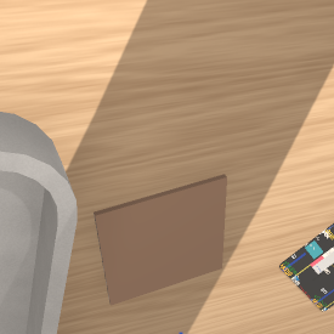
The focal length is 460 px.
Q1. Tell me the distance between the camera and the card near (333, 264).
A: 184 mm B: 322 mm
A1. B

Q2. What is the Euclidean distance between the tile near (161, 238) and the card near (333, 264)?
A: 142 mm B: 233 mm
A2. A

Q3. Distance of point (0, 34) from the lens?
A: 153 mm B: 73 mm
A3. A

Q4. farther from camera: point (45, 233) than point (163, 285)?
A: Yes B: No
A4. B

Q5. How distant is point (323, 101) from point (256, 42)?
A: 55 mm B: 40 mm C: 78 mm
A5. A

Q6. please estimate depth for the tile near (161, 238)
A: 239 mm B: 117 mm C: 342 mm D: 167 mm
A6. A

